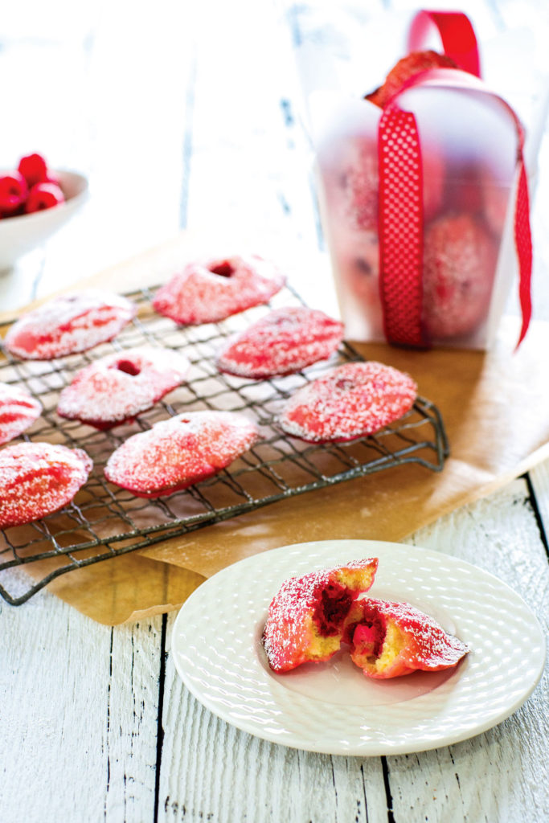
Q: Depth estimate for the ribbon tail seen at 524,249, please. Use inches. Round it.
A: 32 inches
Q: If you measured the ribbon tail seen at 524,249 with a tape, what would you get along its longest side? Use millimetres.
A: 111 millimetres
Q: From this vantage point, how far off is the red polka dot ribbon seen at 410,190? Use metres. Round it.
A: 0.86 metres
